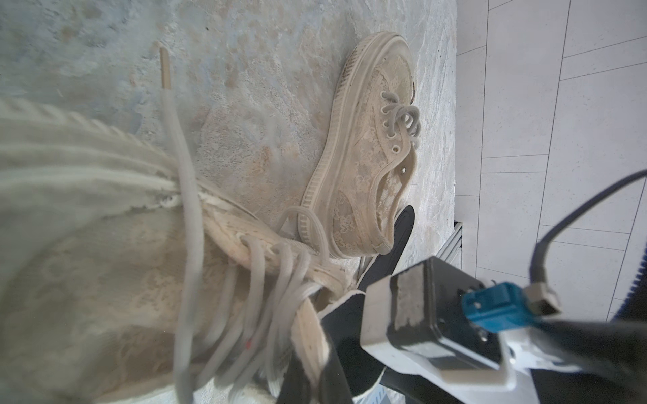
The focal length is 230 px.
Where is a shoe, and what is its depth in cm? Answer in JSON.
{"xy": [365, 169], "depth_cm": 19.9}
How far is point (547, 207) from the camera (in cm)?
53.7
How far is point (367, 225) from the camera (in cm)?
19.1
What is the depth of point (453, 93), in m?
0.52
